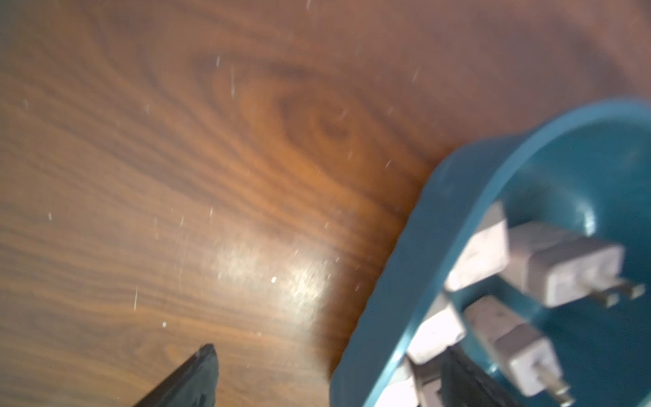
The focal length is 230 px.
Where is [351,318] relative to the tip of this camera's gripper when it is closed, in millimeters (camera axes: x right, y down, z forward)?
(20, 26, 75)

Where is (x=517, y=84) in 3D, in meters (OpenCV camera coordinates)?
(0.114, -0.069, 0.134)

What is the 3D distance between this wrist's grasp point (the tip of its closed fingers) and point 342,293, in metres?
0.069

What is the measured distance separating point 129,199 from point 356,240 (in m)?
0.139

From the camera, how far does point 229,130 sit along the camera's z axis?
127 millimetres

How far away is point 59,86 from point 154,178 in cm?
5.7

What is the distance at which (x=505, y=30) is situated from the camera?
125 mm

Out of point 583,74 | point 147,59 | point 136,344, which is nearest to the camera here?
point 147,59

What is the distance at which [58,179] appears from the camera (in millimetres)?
126

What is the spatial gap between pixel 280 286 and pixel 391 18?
0.162 meters

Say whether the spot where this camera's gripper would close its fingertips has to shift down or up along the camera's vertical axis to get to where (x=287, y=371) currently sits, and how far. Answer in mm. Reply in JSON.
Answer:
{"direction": "down", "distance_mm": 69}

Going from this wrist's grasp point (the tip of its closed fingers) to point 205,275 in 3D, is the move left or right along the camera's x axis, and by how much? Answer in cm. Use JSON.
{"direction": "left", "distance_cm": 7.9}

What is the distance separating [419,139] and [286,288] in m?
0.125

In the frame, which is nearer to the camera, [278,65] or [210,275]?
[278,65]

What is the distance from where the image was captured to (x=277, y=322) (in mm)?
165

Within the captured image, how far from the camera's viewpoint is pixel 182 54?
116 mm

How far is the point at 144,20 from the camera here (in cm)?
11.0

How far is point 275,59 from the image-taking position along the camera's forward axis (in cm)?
12.0

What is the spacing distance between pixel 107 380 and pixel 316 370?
0.153m

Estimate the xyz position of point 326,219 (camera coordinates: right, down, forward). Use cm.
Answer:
(0.1, 0.6, 14.6)

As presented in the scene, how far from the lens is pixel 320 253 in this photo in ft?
0.501

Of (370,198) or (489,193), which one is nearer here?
(489,193)

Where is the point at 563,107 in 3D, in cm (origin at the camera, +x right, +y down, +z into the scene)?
(14.8, -5.9, 14.1)

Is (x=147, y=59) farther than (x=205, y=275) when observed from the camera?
No

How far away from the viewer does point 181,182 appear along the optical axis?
13.3 cm

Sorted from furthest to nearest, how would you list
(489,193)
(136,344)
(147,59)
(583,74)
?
(136,344) > (583,74) > (147,59) > (489,193)

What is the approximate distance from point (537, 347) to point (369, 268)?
0.106 m
